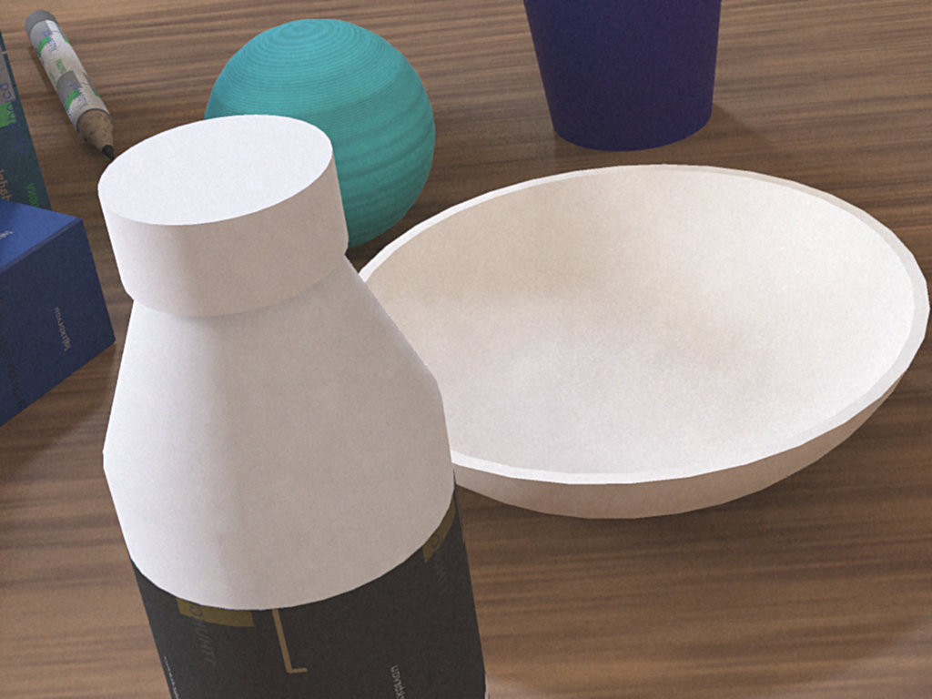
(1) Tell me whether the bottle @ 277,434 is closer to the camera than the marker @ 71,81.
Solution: Yes
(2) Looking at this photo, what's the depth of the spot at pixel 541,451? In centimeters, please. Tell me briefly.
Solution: Approximately 37.0 centimeters.
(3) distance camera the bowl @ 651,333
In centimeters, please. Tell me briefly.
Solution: About 40.4 centimeters from the camera.
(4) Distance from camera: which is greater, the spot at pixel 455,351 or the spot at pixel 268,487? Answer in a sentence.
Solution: The spot at pixel 455,351 lies farther out.
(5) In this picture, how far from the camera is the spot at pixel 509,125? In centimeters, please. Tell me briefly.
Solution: Depth: 52.0 centimeters.
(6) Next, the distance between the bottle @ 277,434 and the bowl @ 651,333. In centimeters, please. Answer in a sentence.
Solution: That's roughly 20.3 centimeters.
